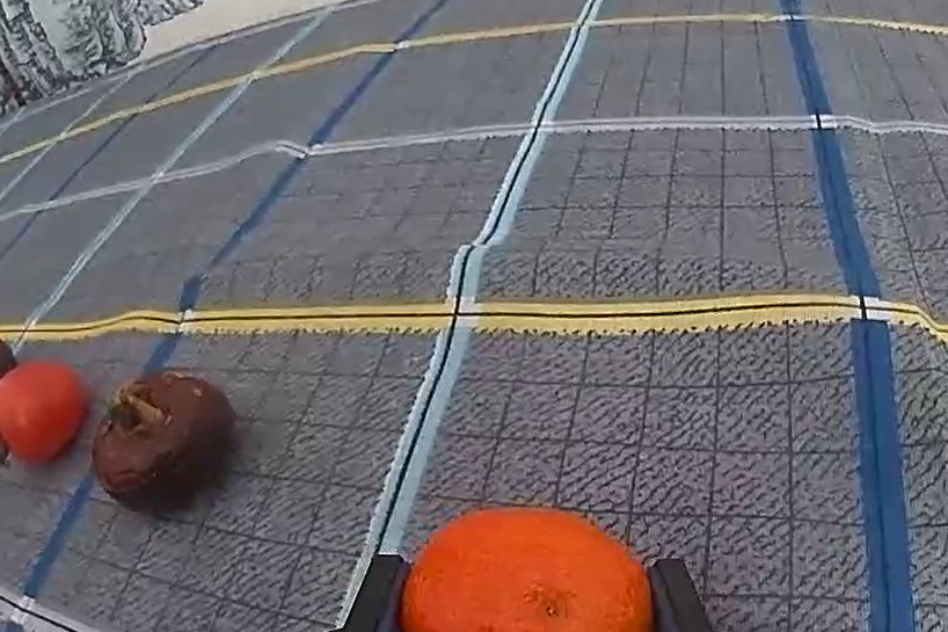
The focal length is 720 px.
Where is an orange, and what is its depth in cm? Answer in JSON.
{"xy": [524, 611], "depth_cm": 9.9}
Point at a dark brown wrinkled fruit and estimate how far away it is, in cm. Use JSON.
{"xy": [163, 438], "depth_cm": 15.8}
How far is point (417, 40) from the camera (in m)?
0.358
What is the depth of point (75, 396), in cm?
19.2
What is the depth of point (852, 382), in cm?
15.0
